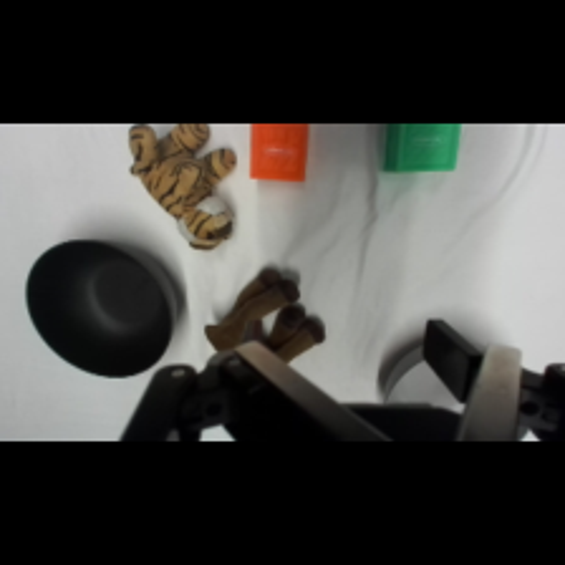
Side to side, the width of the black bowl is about 0.184 meters.
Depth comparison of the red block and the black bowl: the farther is the black bowl.
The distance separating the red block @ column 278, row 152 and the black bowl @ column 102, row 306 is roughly 0.318 meters.
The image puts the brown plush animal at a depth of 0.373 meters.
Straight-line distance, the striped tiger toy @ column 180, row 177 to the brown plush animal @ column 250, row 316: 0.173 meters.
